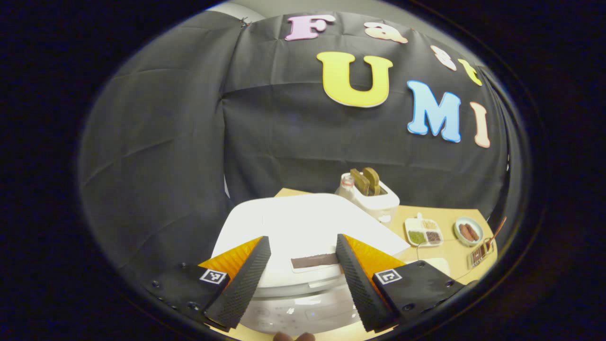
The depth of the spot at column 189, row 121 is 51.8 cm.
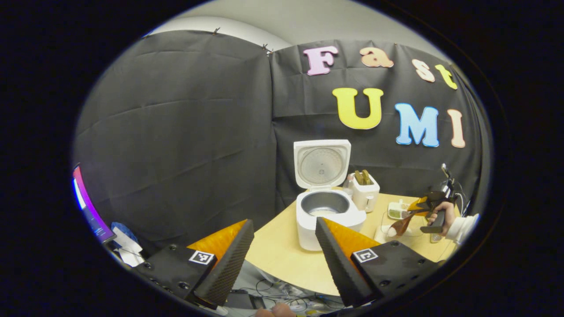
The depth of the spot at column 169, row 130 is 52.3 cm.
